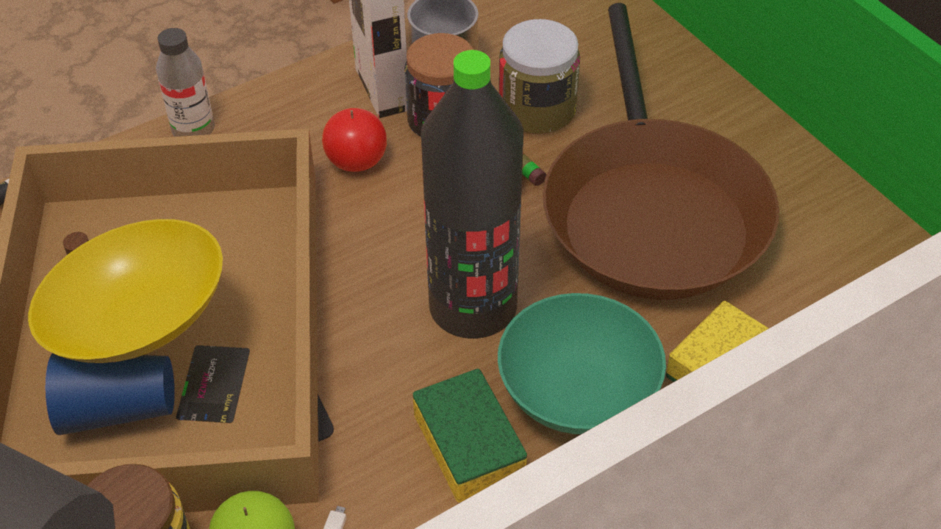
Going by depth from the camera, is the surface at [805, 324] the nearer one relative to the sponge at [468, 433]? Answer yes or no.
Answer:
yes
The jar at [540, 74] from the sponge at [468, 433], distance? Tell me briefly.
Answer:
Measured point to point, the jar at [540, 74] and the sponge at [468, 433] are 430mm apart.
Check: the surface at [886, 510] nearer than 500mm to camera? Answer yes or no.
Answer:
no
